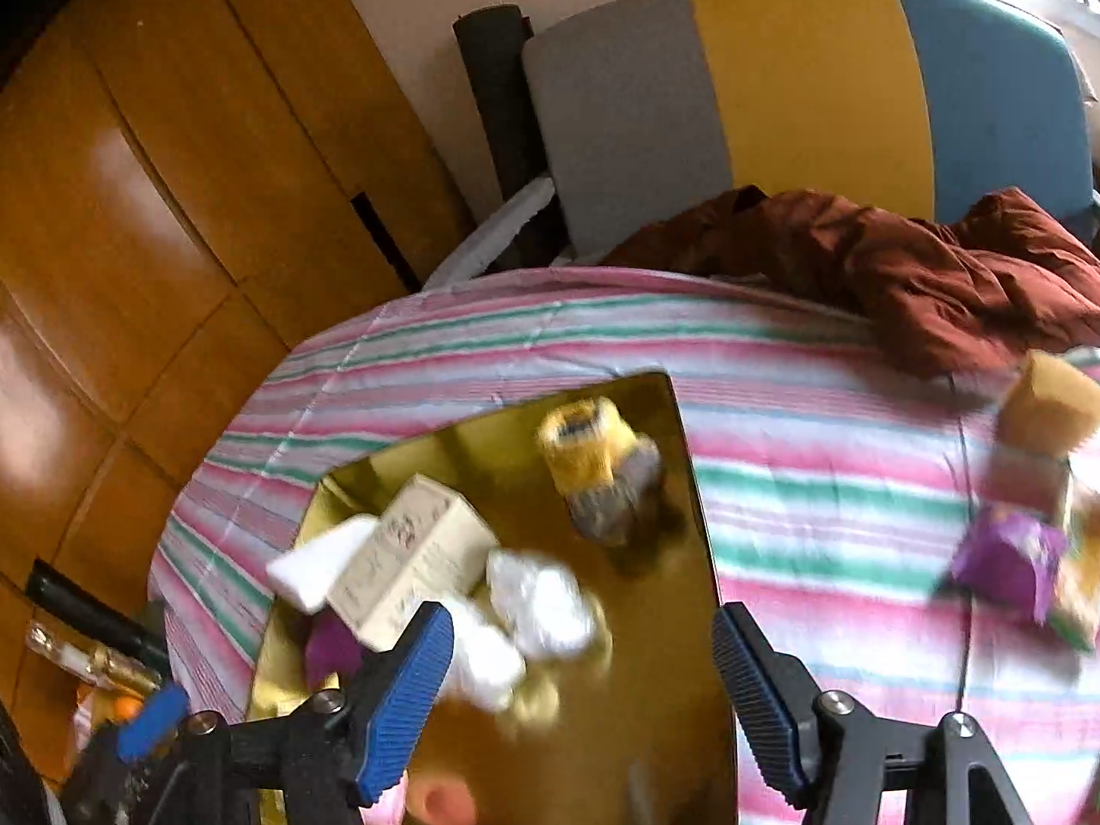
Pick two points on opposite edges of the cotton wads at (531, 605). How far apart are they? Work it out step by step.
Real size: about 4.1 cm
Endpoints: (504, 623), (576, 578)
Size in the image = sqrt((576 - 504)^2 + (623 - 578)^2) = 85 px
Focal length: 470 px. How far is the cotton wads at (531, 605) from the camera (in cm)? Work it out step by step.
Depth = focal length * real size / size in the image = 470 * 4.1 / 85 = 22.7 cm
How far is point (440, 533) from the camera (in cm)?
23.8
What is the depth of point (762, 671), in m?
0.083
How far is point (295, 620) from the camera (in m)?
0.259
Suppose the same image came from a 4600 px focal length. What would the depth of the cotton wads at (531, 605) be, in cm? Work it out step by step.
Depth = focal length * real size / size in the image = 4600 * 4.1 / 85 = 221.9 cm
